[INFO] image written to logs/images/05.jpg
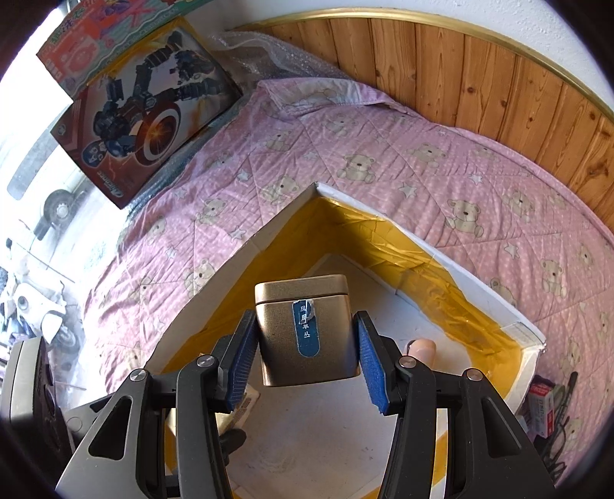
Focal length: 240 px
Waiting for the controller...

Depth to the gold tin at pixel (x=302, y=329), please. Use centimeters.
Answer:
10.4
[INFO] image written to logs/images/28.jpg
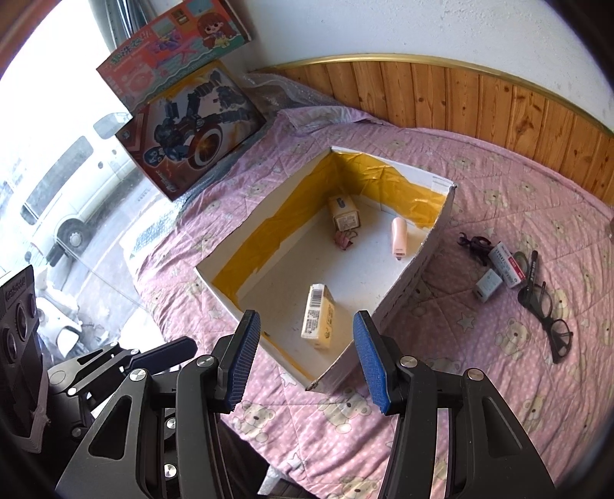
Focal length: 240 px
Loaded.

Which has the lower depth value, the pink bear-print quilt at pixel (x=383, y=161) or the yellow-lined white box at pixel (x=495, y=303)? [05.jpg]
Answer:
yellow-lined white box
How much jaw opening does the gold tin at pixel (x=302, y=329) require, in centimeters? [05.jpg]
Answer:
4.3
